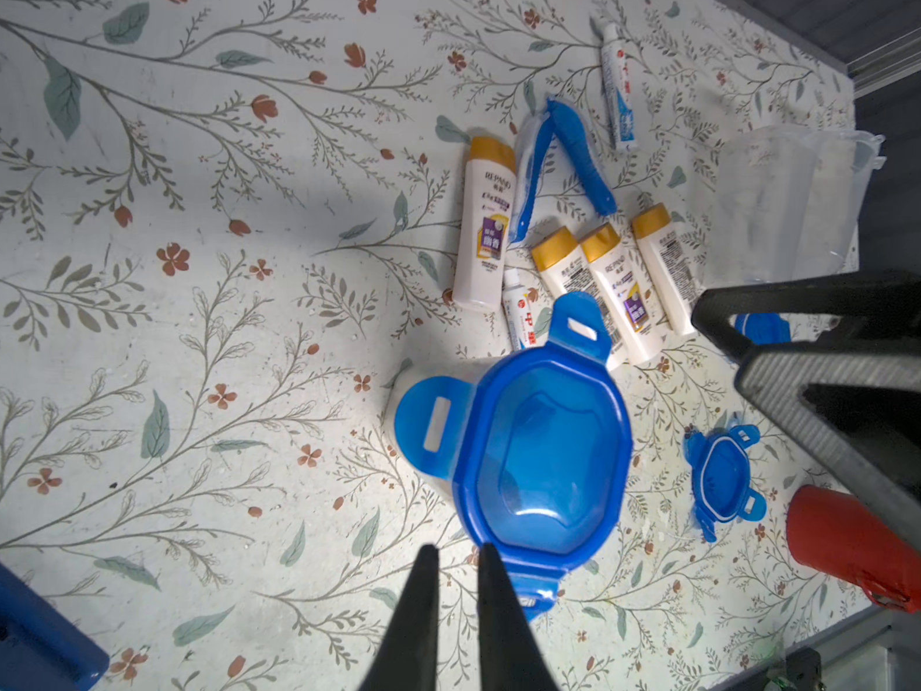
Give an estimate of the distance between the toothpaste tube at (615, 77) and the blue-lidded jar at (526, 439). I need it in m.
0.353 m
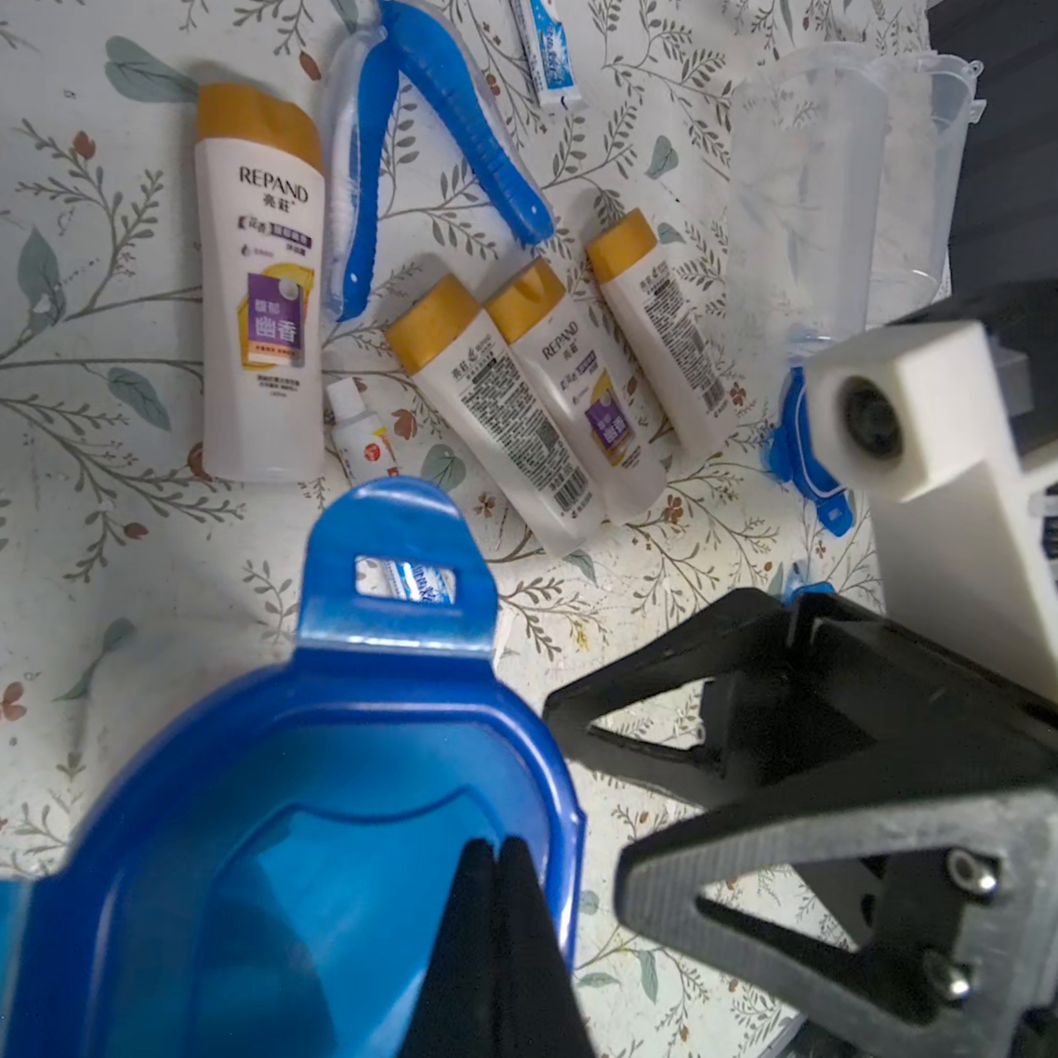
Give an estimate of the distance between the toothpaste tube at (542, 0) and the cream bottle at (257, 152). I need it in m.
0.168 m
